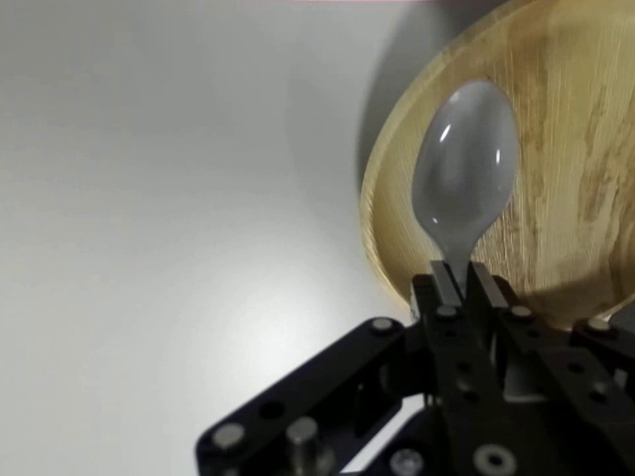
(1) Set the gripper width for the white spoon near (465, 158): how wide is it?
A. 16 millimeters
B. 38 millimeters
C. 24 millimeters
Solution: B.
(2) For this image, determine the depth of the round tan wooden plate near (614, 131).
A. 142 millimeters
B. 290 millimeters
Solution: B.
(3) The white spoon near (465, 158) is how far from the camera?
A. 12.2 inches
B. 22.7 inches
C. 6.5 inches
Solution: C.
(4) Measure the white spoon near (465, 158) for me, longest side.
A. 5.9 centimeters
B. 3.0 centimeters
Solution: A.
